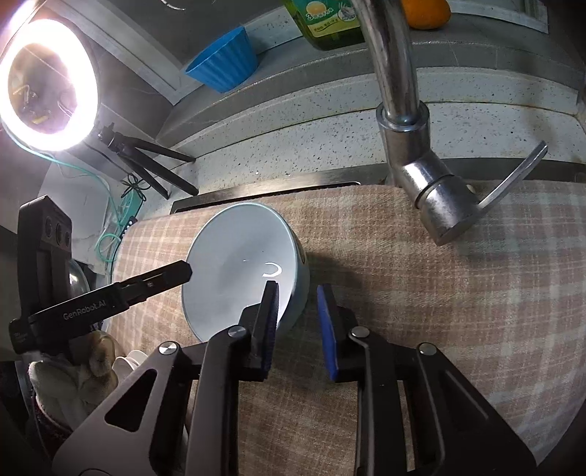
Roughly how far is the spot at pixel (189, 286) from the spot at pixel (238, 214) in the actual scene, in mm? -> 74 mm
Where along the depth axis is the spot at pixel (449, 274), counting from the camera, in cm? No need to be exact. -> 13 cm
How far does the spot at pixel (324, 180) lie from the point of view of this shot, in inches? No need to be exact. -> 10 in
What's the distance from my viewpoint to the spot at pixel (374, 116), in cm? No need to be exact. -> 25 cm
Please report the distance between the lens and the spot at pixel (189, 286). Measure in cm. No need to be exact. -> 17 cm
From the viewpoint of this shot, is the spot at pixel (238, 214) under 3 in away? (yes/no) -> no
